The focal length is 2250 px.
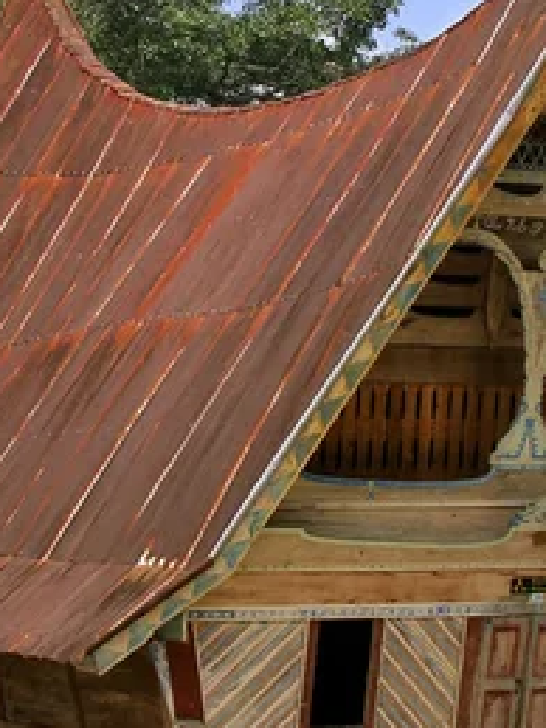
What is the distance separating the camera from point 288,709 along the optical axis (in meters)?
15.4

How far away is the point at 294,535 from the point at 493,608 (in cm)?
172

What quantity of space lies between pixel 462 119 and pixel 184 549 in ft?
11.5

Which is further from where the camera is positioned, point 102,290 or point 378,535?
point 102,290

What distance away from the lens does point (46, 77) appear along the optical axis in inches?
937

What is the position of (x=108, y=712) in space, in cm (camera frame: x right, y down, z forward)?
(-116, 247, 1607)

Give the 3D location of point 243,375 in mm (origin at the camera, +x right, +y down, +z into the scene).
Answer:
(-203, 77, 15591)

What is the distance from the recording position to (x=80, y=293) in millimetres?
19552

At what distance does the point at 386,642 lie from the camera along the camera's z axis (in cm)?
1574

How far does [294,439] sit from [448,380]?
9.85 feet

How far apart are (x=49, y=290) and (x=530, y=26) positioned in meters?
6.44

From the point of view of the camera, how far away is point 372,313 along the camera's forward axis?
46.8ft

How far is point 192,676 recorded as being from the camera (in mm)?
14982

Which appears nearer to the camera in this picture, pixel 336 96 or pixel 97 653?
pixel 97 653

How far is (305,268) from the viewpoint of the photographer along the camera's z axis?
16.0 metres

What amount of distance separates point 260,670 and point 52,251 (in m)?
6.66

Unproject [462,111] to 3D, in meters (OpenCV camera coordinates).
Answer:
(1.31, -1.74, 15.43)

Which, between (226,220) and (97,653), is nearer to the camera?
(97,653)

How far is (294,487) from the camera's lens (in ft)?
51.4

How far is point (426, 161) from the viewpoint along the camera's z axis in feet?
50.6

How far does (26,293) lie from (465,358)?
521 centimetres
